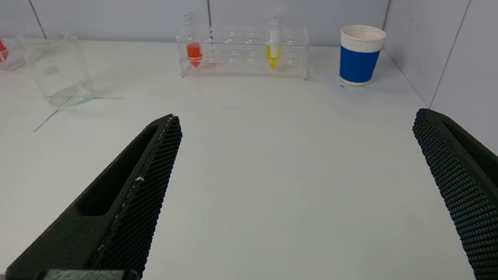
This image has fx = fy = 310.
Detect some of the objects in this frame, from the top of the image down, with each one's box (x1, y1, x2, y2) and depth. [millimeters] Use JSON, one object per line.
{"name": "tube with red liquid", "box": [185, 8, 203, 68], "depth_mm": 569}
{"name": "tube with yellow liquid", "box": [266, 14, 282, 70], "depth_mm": 555}
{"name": "blue paper cup", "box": [339, 25, 386, 86], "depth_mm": 511}
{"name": "clear test tube rack", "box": [176, 26, 308, 79], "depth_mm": 598}
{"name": "clear plastic beaker", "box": [17, 28, 94, 107], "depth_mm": 441}

